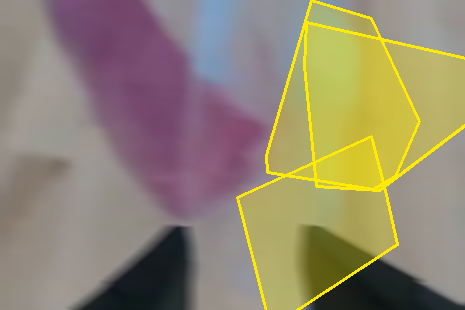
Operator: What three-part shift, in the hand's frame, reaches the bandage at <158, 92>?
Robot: Left 3.8 cm, up 0.6 cm, forward 17.8 cm
